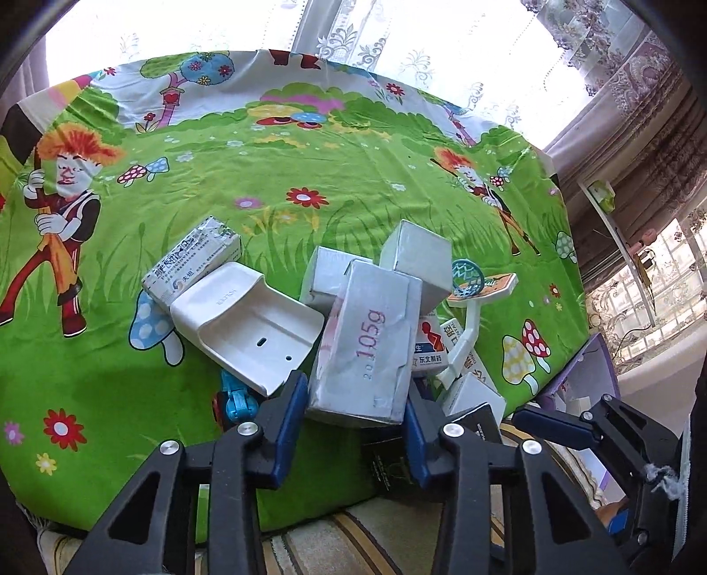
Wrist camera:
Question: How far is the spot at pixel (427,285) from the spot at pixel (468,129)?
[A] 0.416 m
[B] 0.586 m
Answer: B

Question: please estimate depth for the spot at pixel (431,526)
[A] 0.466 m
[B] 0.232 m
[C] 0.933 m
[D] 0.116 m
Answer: D

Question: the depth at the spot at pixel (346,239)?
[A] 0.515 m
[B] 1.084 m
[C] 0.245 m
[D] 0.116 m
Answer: C

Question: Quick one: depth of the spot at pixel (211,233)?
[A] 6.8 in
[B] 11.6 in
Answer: A

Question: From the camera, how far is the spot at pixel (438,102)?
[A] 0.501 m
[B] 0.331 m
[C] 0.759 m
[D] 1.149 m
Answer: A

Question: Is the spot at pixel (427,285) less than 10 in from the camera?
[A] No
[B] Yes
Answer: B

